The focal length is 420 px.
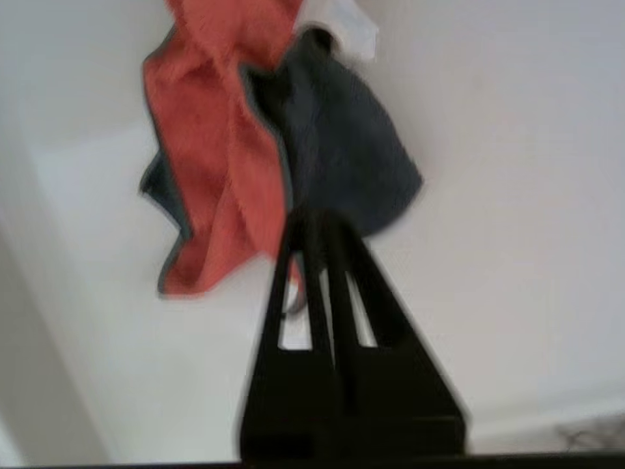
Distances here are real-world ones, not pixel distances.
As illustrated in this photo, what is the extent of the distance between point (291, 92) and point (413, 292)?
13.2 cm

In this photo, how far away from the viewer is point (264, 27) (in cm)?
20.9

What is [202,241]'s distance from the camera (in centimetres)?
24.3

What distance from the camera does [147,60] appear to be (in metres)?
0.222

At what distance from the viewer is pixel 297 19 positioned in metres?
0.211

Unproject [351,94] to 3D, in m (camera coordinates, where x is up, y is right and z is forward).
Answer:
(0.069, 0.019, 0.206)

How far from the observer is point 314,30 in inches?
8.37

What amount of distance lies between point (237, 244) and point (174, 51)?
0.358ft

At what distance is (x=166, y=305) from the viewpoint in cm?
26.5

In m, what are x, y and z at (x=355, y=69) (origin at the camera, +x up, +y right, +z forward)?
(0.088, 0.023, 0.225)

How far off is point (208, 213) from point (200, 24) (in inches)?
3.91

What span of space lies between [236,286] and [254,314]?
0.070 feet

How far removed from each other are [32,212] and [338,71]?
202 millimetres

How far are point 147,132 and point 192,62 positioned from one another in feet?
0.162

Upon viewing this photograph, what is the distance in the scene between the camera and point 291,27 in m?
0.209

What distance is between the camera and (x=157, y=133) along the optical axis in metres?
0.231

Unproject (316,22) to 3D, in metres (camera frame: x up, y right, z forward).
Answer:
(0.107, 0.001, 0.212)

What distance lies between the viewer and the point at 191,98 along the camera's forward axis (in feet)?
0.739
